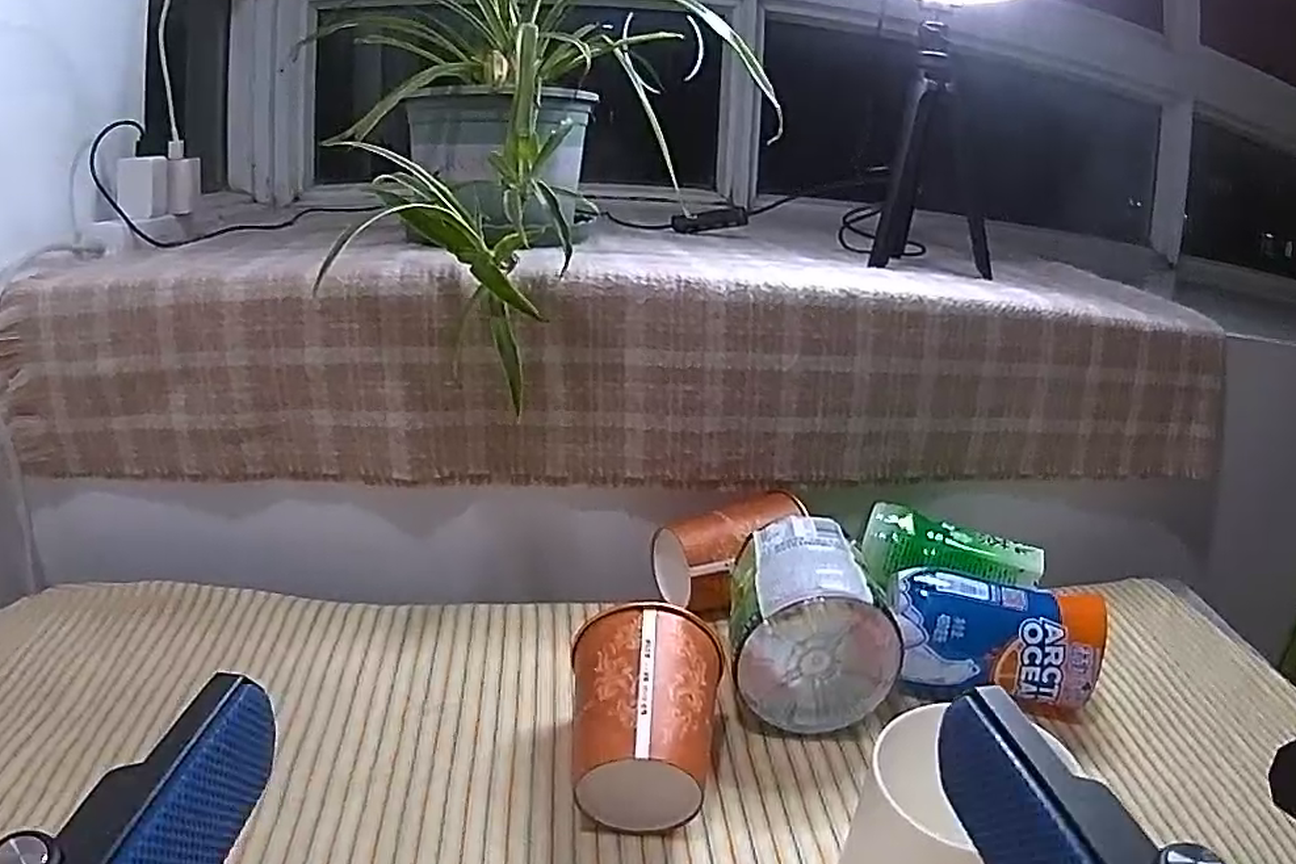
Prompt: How far does the camera sit from the orange paper cup at x=650, y=662?
A. 0.16m
B. 0.32m
C. 0.64m
Response: B.

Prompt: Hey, how wide's the orange paper cup at x=650, y=662?
A. 0.08m
B. 0.12m
C. 0.06m
Response: C.

